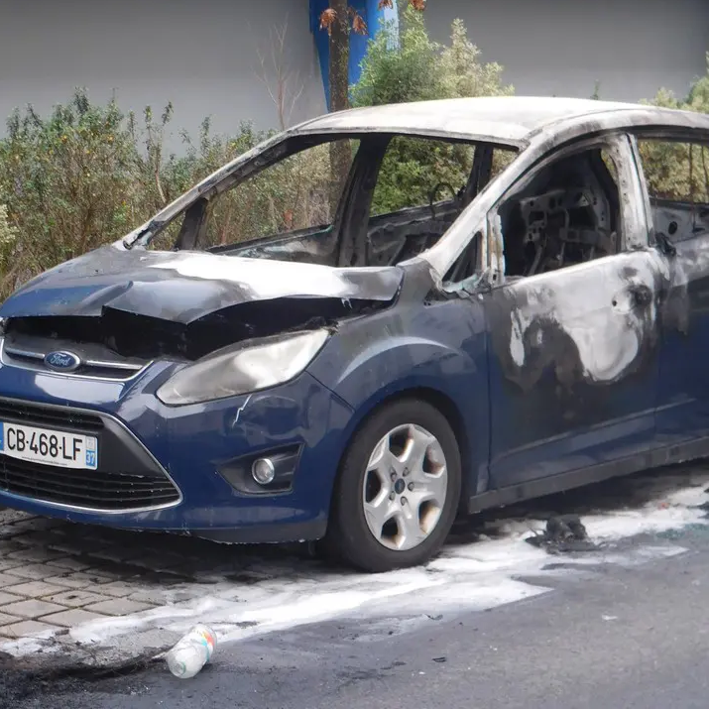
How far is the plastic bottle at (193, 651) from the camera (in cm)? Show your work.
Opposite edges: (212, 631), (171, 673)
Real size ≈ 17.7 cm
Apparent size = √((212 − 171)² + (673 − 631)²) = 59 px
Focal length ≈ 1500 px
Distance = focal length × real size ÷ apparent size = 1500 × 17.7 ÷ 59 = 450.0 cm
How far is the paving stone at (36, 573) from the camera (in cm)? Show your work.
Opposite edges: (4, 573), (64, 569)
Real size ≈ 22.5 cm
Apparent size = √((64 − 4)² + (573 − 569)²) = 60 px
Distance = focal length × real size ÷ apparent size = 1500 × 22.5 ÷ 60 = 562.5 cm
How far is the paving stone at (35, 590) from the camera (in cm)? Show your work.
Opposite edges: (5, 589), (65, 589)
Real size ≈ 21.5 cm
Apparent size = 65 − 5 = 60 px
Distance = focal length × real size ÷ apparent size = 1500 × 21.5 ÷ 60 = 537.5 cm
